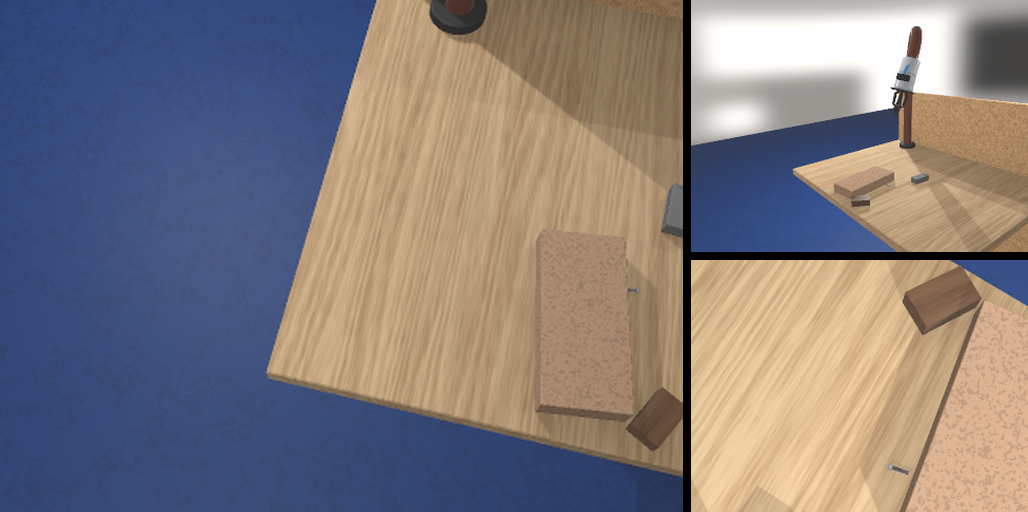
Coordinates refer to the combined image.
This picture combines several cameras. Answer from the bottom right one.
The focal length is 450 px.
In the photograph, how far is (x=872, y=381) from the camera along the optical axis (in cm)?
43.4

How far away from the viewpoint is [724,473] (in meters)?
0.406

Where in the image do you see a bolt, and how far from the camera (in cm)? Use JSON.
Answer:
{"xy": [897, 469], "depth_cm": 40.7}

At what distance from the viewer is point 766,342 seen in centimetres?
44.0

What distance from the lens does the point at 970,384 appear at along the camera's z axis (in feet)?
1.310

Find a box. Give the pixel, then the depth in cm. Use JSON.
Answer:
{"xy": [991, 444], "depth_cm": 38.5}

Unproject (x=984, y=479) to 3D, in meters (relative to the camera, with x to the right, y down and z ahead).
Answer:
(0.108, 0.082, 0.376)

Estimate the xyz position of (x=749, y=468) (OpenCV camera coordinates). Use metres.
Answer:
(-0.095, 0.073, 0.407)

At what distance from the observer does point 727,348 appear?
43.6 centimetres

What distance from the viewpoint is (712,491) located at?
0.401 meters

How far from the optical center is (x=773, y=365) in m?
0.434

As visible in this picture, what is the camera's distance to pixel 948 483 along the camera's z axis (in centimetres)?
37.4
